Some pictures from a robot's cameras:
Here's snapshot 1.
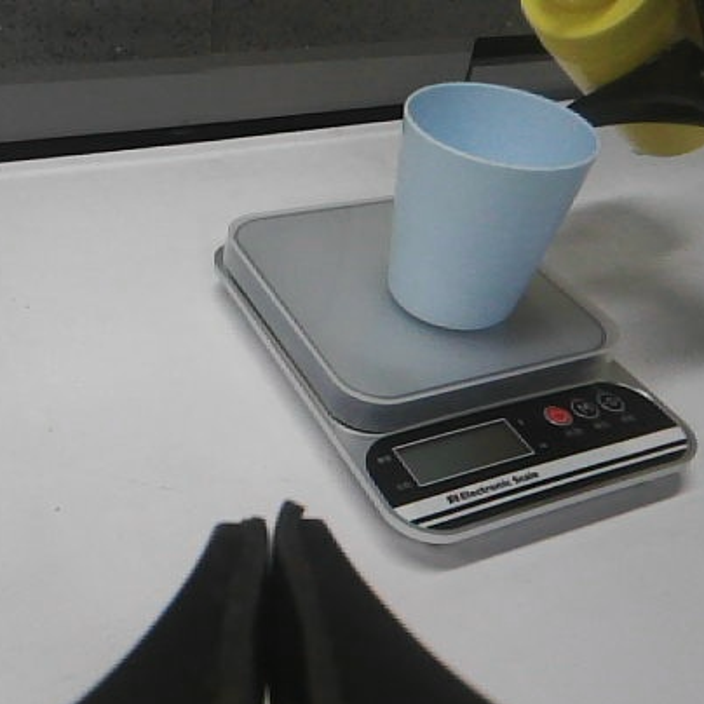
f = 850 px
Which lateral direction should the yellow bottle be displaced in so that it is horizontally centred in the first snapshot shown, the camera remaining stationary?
left
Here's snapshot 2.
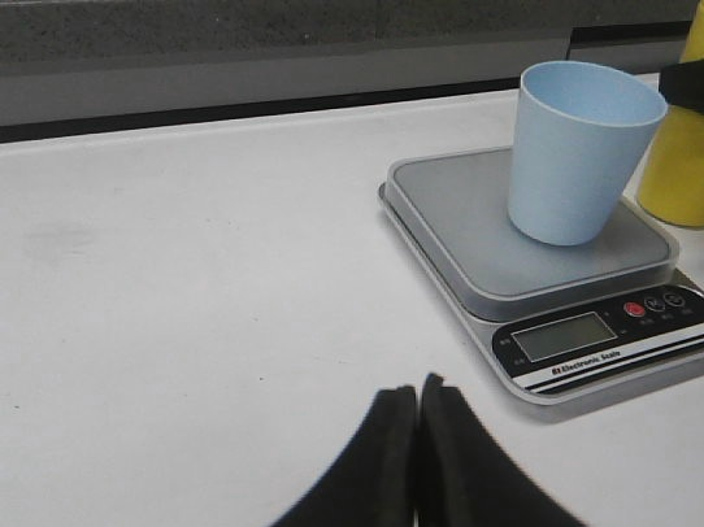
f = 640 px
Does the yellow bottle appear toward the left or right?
right
